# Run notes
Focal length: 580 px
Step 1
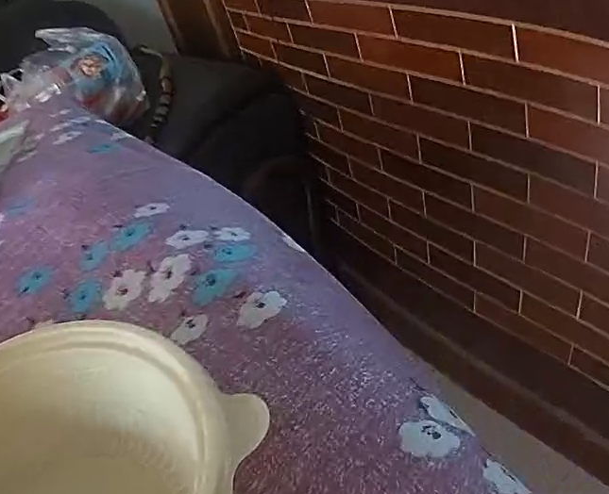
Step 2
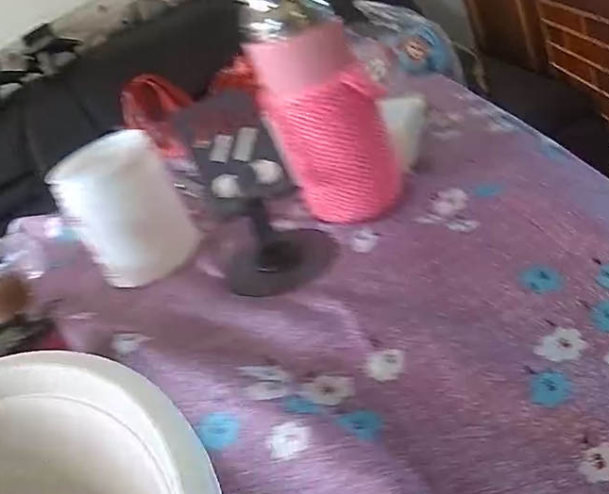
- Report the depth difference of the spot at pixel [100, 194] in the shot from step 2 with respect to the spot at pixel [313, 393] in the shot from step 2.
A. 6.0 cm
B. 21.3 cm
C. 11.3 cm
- C
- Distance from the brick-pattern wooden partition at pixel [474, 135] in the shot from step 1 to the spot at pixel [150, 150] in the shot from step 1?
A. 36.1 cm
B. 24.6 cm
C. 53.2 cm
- C
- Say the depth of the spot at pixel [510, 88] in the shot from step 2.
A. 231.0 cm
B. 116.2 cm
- B
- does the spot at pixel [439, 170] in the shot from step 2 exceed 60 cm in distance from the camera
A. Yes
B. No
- B
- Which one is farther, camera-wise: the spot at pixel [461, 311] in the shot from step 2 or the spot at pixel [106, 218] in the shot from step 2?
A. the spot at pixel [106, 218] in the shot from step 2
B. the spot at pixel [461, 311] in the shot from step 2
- A
